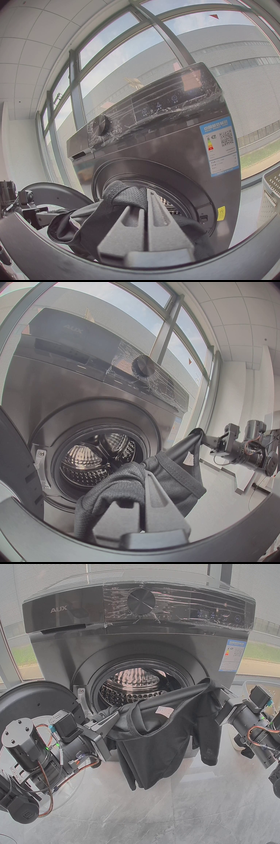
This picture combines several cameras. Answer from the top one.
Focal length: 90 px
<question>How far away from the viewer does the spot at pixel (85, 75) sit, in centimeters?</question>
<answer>126.4 cm</answer>
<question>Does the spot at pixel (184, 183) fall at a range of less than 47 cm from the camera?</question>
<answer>yes</answer>
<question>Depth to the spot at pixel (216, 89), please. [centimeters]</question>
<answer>12.9 cm</answer>
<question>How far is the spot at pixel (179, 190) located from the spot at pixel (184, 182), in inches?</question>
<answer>1.2 in</answer>
